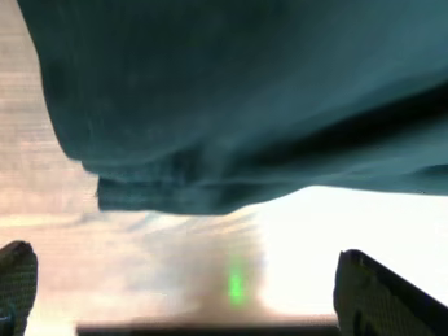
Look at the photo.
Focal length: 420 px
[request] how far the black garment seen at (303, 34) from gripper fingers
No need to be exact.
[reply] approximately 3 inches
